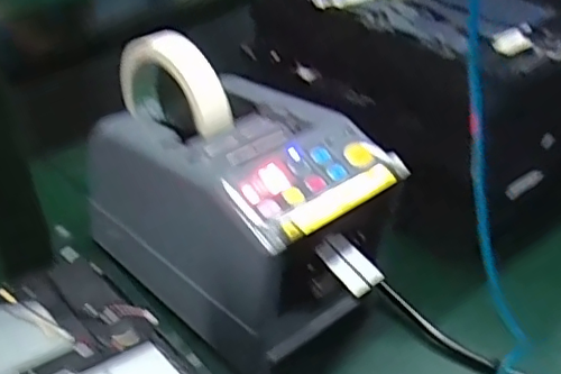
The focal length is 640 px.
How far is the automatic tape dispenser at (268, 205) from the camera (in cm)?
41.1
